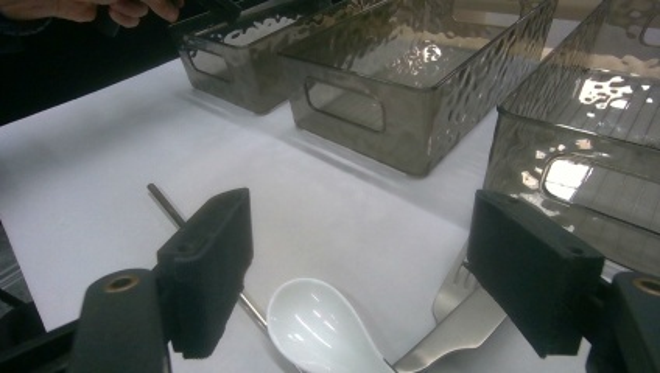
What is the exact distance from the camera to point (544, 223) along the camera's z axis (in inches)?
3.12

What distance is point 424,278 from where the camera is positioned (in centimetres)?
20.3

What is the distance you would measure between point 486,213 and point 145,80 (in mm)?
530

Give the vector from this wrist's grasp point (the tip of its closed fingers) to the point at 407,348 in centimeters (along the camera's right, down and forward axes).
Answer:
(3.1, 7.8, 6.2)

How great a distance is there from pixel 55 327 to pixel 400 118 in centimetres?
25.9

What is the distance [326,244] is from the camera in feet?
0.756

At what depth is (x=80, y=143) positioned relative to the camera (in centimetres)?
37.5

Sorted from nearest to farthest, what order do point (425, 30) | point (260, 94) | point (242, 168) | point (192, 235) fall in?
1. point (192, 235)
2. point (242, 168)
3. point (260, 94)
4. point (425, 30)

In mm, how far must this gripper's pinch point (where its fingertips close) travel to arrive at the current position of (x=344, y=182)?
164

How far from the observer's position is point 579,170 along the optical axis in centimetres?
17.6

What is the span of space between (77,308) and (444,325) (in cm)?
22.4

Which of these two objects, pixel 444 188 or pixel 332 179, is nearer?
pixel 444 188

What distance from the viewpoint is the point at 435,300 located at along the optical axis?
0.629 feet

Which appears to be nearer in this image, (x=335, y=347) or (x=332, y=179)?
(x=335, y=347)

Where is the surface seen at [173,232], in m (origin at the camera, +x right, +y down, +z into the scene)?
(-0.119, 0.035, 0.256)

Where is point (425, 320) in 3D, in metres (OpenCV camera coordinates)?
(0.052, 0.073, 0.184)

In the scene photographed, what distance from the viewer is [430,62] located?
41.6 cm

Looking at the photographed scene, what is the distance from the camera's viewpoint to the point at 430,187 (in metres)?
0.260

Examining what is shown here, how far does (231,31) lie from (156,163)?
0.757ft

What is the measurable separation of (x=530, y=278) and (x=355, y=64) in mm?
345

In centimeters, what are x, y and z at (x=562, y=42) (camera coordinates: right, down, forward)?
(16.9, -10.4, 24.3)

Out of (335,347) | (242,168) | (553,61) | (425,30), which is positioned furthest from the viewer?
(425,30)

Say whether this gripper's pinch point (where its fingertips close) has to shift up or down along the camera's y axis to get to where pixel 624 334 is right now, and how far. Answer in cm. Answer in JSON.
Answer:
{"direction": "down", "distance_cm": 1.8}

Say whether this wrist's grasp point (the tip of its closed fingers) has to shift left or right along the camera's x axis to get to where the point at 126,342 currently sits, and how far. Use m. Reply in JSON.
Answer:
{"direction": "left", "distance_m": 0.038}

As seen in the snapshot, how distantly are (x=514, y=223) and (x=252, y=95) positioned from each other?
0.322 m

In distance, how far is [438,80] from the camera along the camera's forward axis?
38.3cm

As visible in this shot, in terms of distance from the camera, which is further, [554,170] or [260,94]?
[260,94]
